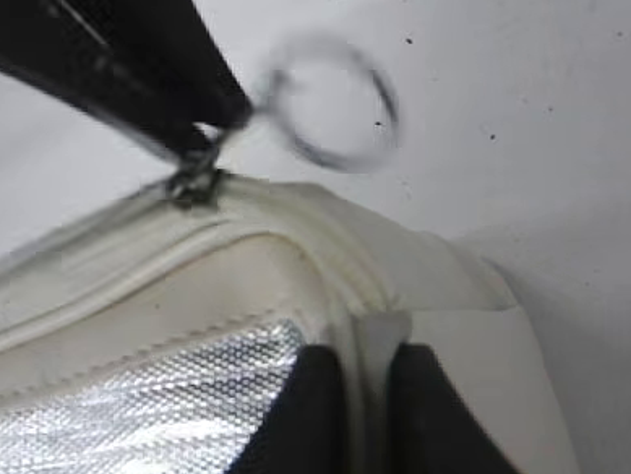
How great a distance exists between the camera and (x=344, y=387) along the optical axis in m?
0.107

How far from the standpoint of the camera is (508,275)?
23.3cm

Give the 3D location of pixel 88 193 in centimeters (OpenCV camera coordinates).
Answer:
(-8.4, -1.6, 30.6)

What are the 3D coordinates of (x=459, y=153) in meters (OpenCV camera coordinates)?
(0.044, -0.026, 0.241)

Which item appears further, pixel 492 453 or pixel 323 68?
pixel 323 68

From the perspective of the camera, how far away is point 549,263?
22.8 centimetres

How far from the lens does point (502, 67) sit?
236mm

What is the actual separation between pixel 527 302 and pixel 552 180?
36 mm

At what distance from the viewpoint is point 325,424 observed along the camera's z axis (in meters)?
0.094

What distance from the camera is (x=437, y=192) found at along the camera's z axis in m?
0.244

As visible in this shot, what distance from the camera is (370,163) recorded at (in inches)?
9.99

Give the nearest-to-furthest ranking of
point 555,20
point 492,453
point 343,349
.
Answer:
point 492,453
point 343,349
point 555,20

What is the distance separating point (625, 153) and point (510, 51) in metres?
0.046

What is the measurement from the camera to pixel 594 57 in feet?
0.735

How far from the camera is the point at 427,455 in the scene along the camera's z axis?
8.6cm

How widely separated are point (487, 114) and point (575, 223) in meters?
0.042

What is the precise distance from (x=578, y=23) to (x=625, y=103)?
0.027 m

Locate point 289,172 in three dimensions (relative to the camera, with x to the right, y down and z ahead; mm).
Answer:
(-9, -21, 268)

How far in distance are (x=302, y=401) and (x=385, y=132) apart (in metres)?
0.164

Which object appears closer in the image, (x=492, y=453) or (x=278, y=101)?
(x=492, y=453)

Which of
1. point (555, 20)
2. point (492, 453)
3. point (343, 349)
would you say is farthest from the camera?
point (555, 20)

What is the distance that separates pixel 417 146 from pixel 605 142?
0.185ft

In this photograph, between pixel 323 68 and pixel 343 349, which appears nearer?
pixel 343 349
